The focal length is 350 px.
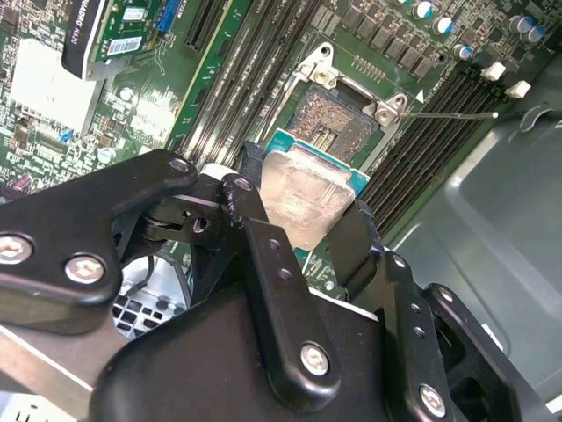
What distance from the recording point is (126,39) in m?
0.158

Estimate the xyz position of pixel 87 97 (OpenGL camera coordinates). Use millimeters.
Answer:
(-116, 68, -209)

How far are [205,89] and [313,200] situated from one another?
0.104 metres

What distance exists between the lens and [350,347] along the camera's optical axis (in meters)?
0.078

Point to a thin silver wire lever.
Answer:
(455, 116)

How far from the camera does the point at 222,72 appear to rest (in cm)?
20.5

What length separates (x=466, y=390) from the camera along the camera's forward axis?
0.309 ft

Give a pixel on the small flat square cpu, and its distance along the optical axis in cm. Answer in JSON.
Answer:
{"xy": [310, 194], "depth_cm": 14.4}

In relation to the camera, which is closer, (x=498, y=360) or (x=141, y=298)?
(x=498, y=360)

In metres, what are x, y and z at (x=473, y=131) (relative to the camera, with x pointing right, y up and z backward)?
(0.125, 0.050, -0.222)

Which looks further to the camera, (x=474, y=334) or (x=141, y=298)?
(x=141, y=298)

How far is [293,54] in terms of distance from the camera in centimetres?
20.3

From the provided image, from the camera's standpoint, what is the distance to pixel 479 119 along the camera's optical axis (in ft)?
0.710

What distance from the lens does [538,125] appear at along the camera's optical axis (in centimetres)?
19.9

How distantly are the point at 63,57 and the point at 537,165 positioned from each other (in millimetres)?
238

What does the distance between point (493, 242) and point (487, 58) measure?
0.100 meters

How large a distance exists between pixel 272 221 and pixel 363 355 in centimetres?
8.1

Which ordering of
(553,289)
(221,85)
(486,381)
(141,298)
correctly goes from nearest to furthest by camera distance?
(486,381) → (553,289) → (221,85) → (141,298)

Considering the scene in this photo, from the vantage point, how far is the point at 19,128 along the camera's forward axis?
8.90 inches
